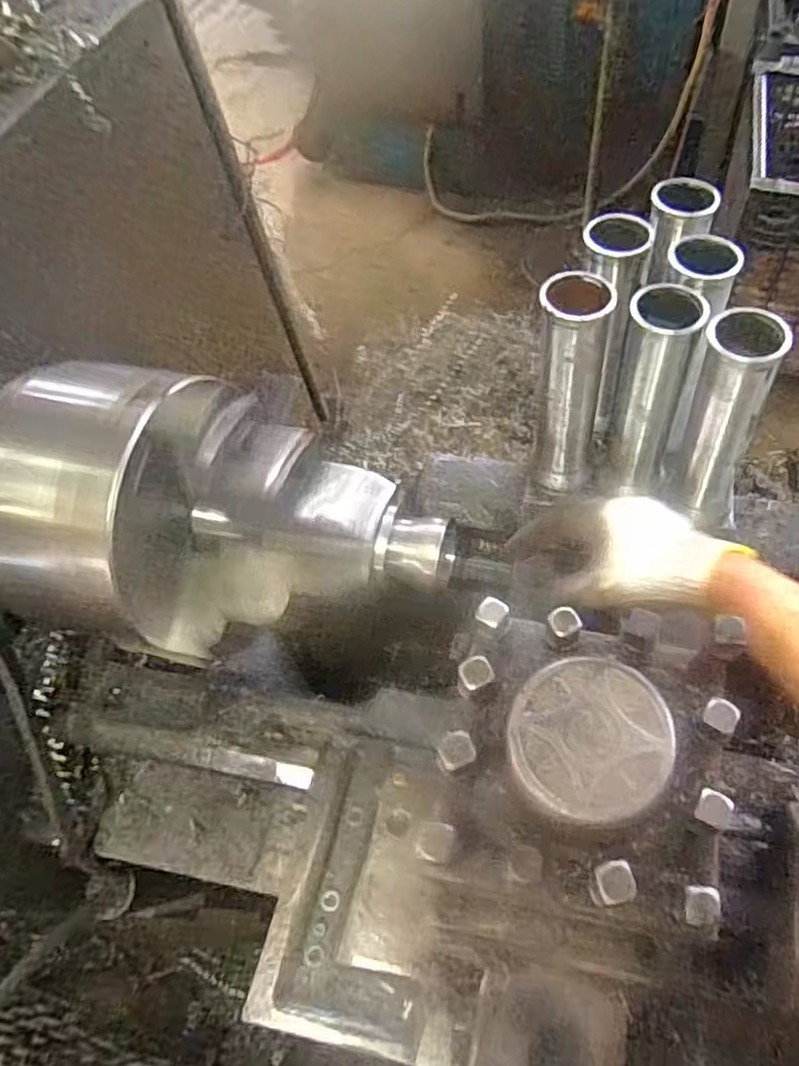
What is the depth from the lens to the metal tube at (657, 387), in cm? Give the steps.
Edges: (673, 284), (641, 493)
True size parallel to the image plane ≈ 16.4 cm
Size in pixels = √((673 - 641)² + (493 - 284)²) = 211 px
Focal length ≈ 670 px
Depth = focal length · true size / size in pixels = 670 · 16.4 / 211 = 52.1 cm
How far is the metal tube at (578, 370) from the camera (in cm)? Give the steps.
Edges: (577, 271), (569, 493)
True size parallel to the image plane ≈ 18.0 cm
Size in pixels = √((577 - 569)² + (493 - 271)²) = 222 px
Depth = focal length · true size / size in pixels = 670 · 18.0 / 222 = 54.3 cm
